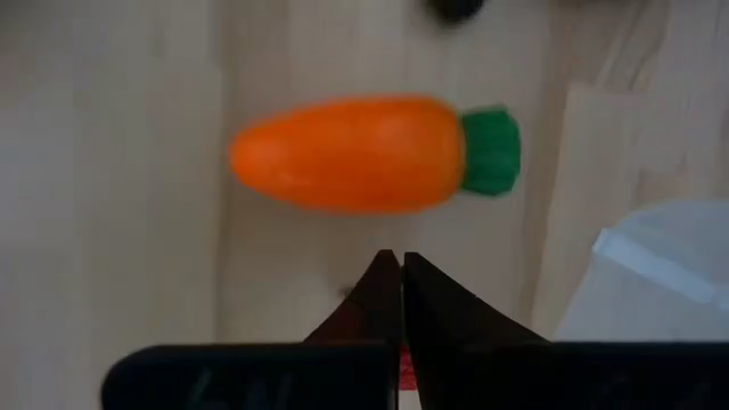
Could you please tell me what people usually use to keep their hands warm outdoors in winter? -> People usually wear gloves or mittens to keep their hands warm.
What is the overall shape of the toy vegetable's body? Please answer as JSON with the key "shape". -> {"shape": "rounded and tapered"}
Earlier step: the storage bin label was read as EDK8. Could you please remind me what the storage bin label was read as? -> The storage bin label was read as EDK8.
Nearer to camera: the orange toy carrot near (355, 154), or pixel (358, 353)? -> pixel (358, 353)
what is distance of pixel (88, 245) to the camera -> around 119 millimeters
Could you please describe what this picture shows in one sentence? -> A toy carrot lies on a pale wooden surface, with dark gripper fingers at the bottom of the view and a whitish, translucent-looking item at the right.
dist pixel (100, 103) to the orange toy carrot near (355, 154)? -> around 84 millimeters
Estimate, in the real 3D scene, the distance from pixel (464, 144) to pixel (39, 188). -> around 133 millimeters
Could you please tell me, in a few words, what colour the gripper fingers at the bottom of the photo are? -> Black
